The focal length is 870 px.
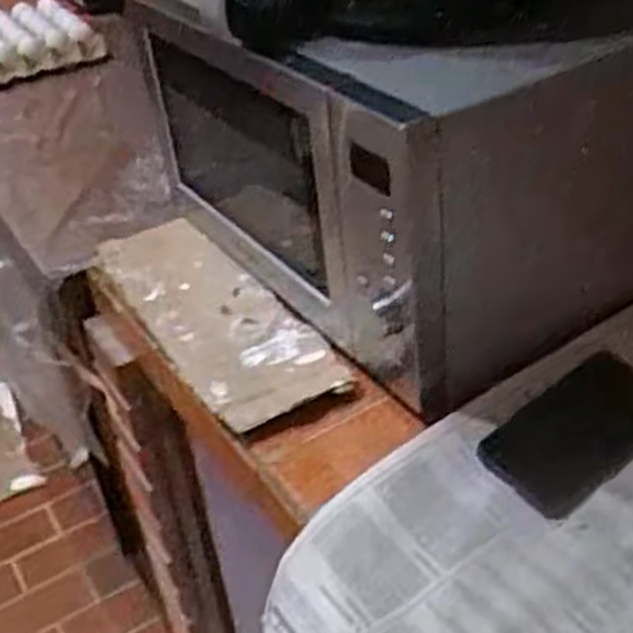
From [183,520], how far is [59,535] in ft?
2.793

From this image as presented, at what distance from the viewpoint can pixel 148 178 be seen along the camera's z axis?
1105 mm

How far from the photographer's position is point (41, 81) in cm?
143.7

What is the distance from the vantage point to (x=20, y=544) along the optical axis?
1884 mm

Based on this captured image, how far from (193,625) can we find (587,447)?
2.596 feet

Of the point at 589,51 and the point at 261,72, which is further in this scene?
the point at 261,72

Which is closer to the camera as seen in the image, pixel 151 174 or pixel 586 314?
pixel 586 314

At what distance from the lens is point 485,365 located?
731 mm

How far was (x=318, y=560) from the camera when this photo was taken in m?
0.628

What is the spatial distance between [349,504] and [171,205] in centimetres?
51.1

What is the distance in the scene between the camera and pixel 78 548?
181.3 cm

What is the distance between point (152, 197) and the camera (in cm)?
112.3

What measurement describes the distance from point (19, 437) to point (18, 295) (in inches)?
40.32

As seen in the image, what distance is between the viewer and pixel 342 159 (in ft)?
2.045

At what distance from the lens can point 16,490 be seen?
1.968 metres

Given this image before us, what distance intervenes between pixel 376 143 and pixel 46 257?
0.574m

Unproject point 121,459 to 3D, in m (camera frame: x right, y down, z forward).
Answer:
(-0.249, 0.183, 1.130)

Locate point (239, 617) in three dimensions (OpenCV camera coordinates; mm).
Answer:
(-104, 406, 1194)

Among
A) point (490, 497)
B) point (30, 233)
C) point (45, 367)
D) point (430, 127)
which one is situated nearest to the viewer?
point (430, 127)

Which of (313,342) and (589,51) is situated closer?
(589,51)

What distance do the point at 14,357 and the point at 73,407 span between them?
0.137 meters

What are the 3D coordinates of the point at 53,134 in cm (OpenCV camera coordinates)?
(-37.7, -26.2, 125.0)

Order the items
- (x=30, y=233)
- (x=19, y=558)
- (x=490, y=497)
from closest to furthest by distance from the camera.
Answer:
(x=490, y=497) < (x=30, y=233) < (x=19, y=558)
